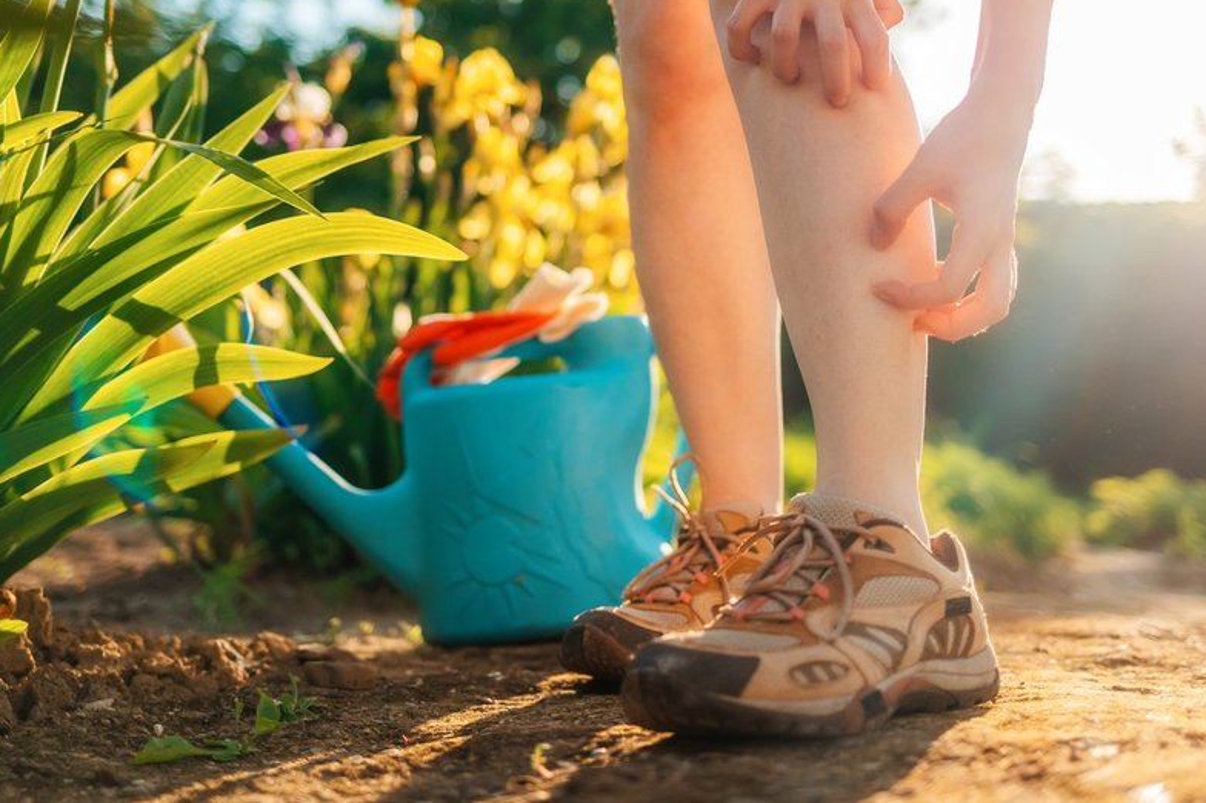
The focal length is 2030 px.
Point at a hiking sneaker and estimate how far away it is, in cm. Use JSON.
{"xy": [826, 636], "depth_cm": 114.8}
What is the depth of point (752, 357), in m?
1.472
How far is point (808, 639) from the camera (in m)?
1.144
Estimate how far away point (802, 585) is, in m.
1.179
